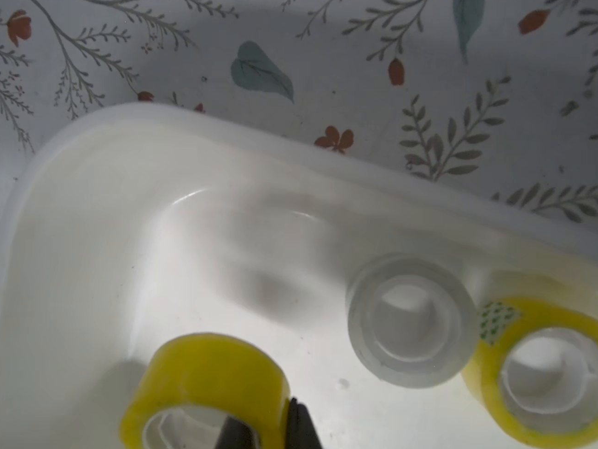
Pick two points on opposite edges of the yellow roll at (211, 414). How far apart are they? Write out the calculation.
Real size ≈ 4.4 cm
Edge pixels: (127, 408), (285, 420)
Apparent size = √((285 - 127)² + (420 - 408)²) = 158 px
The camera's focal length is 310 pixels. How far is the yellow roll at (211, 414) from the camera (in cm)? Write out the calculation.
Distance = focal length × real size / apparent size = 310 × 4.4 / 158 = 8.6 cm
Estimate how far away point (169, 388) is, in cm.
8.4
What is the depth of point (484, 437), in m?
0.13
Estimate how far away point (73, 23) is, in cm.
15.2
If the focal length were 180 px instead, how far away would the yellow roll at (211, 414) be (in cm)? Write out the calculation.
Distance = focal length × real size / apparent size = 180 × 4.4 / 158 = 5.0 cm
